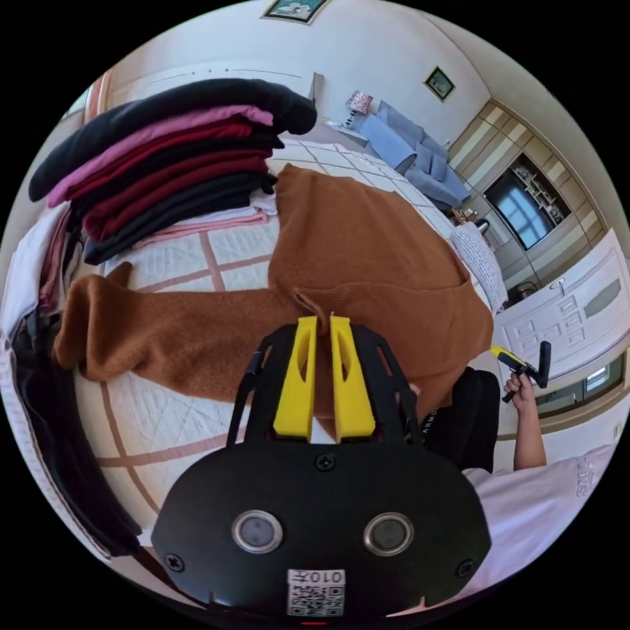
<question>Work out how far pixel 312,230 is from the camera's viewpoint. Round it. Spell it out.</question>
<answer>Thirty-two centimetres.</answer>
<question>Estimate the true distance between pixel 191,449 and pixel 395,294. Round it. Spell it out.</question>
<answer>Thirty-eight centimetres.</answer>
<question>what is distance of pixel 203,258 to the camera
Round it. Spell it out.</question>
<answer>Twenty-five centimetres.</answer>
